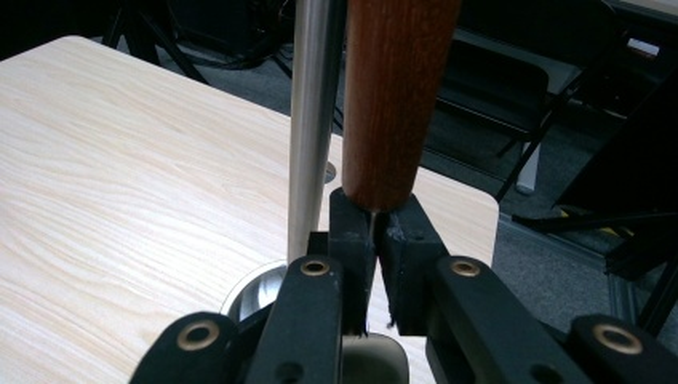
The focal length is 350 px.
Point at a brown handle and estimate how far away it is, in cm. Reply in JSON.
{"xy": [402, 29], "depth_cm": 6.2}
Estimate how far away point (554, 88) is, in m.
1.225
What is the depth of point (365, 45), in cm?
6.6
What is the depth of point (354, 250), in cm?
8.0
